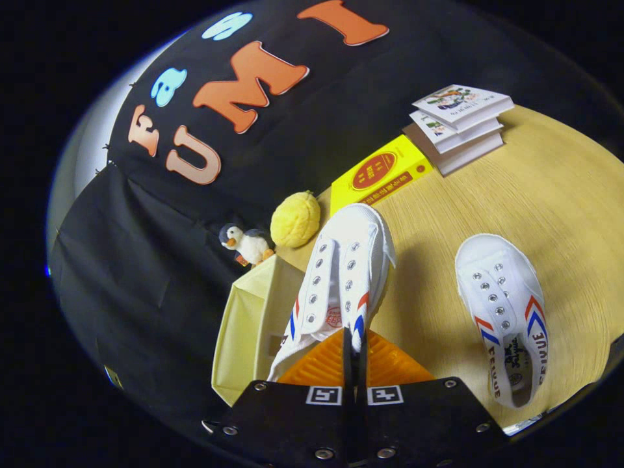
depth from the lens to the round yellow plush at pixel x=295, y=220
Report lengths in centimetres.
~55.8cm
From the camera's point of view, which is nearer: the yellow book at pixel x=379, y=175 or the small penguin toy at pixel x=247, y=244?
the yellow book
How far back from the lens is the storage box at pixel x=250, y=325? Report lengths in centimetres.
~38.9cm
